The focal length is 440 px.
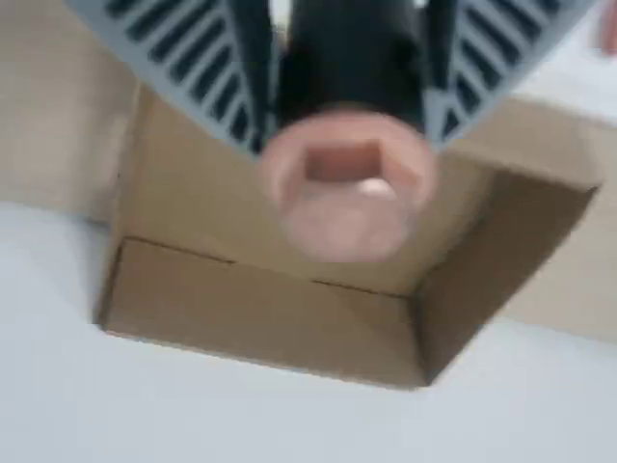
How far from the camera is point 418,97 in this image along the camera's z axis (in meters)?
0.114

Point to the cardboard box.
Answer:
(259, 317)

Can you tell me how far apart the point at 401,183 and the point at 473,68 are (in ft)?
0.104

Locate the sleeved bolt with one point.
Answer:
[348, 188]

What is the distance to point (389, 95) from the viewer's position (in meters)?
0.107

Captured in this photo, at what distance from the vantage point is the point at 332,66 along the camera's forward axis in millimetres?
108

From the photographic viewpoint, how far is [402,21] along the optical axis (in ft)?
0.390

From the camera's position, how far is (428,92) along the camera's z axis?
0.113 m

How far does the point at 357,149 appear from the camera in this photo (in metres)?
0.097

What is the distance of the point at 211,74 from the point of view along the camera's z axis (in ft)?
0.346

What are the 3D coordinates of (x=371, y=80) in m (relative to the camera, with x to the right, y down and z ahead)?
(0.017, -0.035, 0.106)

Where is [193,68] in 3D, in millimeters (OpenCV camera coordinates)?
(-25, -36, 100)

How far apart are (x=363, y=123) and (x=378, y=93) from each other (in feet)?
0.045

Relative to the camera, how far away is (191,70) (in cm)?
10.0
